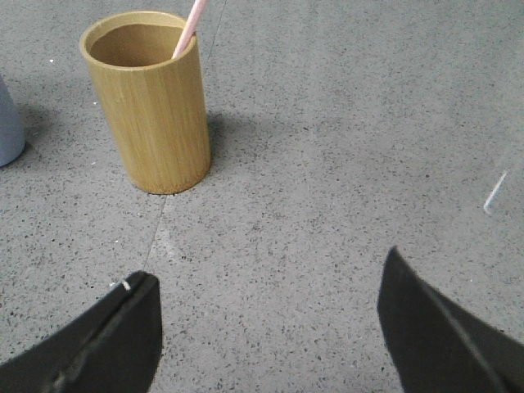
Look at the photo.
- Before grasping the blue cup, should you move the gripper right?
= No
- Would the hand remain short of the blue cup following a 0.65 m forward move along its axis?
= No
